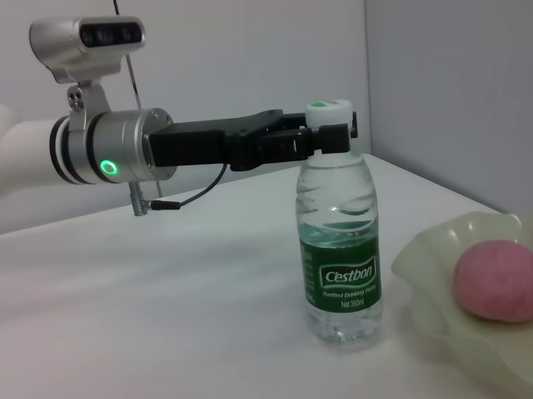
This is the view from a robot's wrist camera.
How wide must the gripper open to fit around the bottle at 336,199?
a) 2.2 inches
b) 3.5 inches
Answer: a
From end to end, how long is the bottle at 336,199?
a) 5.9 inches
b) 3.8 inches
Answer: a
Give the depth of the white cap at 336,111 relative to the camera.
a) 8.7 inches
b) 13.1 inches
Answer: b
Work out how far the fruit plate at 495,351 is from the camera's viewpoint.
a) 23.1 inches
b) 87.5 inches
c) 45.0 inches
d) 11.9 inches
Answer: d
